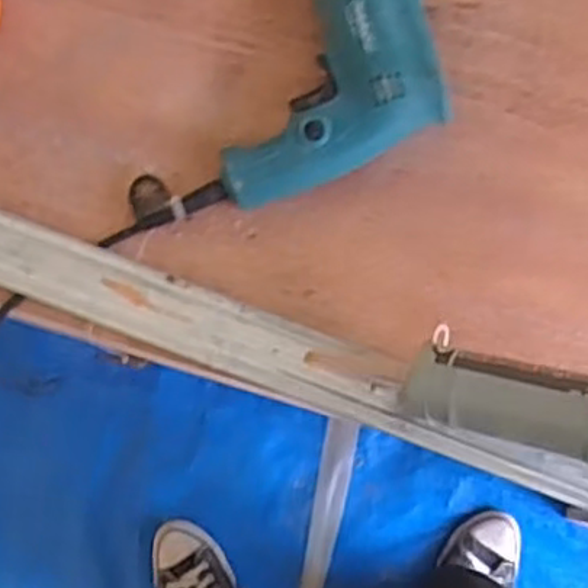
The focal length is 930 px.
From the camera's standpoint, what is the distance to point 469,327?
0.681 m

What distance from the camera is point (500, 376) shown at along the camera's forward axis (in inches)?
22.53

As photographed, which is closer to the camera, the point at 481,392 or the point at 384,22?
the point at 481,392

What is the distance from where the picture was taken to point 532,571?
1.329m

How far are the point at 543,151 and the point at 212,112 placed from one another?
0.245 m

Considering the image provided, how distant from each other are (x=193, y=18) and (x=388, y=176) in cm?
19.1

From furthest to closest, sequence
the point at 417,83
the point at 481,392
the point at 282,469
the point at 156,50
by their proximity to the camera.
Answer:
the point at 282,469
the point at 156,50
the point at 417,83
the point at 481,392

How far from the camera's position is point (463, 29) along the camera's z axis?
28.20 inches

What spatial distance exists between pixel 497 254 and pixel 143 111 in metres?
0.284

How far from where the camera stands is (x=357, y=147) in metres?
0.664

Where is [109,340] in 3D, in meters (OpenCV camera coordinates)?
(-0.136, 0.035, 0.685)

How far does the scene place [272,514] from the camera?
4.422 ft

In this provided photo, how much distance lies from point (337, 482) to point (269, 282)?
0.721 meters

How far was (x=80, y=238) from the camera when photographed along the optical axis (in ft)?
2.254

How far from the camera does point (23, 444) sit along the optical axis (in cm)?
135.4

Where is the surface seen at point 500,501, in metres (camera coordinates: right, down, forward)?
(0.297, 0.299, 1.331)

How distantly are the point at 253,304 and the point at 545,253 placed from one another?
0.216 m

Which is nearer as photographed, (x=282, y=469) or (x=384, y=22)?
(x=384, y=22)

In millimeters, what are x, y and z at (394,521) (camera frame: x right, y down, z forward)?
(146, 333, 1341)

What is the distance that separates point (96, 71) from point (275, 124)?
0.142 meters

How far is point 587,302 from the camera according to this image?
2.246 ft

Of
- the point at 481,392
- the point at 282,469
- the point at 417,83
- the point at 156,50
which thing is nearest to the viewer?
the point at 481,392

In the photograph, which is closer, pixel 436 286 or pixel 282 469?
pixel 436 286
